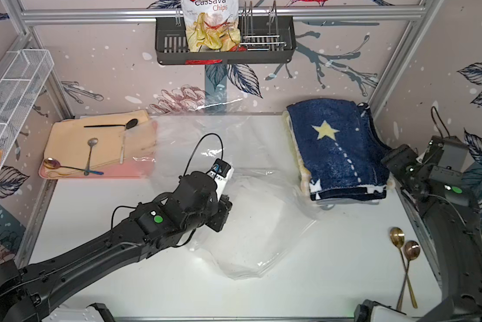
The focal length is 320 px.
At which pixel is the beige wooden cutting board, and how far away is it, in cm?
(120, 136), 116.7 cm
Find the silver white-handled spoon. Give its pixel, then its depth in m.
(125, 131), 1.166 m
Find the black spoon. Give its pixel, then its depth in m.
(131, 123), 1.203 m
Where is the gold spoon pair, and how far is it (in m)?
(396, 235), 0.899 m
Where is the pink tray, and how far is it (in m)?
(119, 144), 1.146 m
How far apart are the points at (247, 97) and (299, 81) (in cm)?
20.1
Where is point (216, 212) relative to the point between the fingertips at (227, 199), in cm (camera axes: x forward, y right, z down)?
-9.6, -3.1, 1.2
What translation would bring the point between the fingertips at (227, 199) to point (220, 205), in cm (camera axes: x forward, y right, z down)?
-10.2, -2.2, -0.5
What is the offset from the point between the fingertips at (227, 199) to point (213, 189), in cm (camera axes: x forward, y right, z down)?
-19.4, -4.0, -5.3
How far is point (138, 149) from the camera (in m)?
1.132
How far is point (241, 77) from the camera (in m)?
1.185
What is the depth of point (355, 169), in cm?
86.1
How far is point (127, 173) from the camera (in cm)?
106.4
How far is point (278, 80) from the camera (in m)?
1.187
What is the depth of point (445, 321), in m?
0.400
